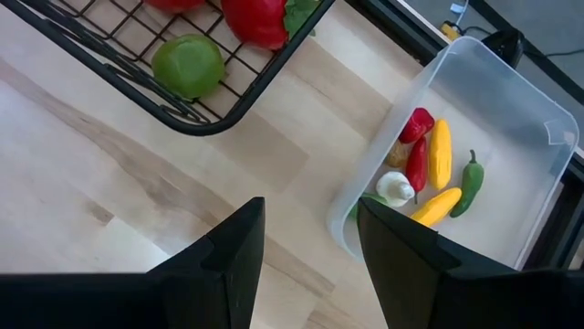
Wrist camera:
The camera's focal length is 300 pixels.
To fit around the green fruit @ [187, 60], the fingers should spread 0.050 m.
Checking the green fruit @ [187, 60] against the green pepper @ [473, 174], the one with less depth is the green fruit.
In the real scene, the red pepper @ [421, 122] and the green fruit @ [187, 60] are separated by 0.194 m, point to point.
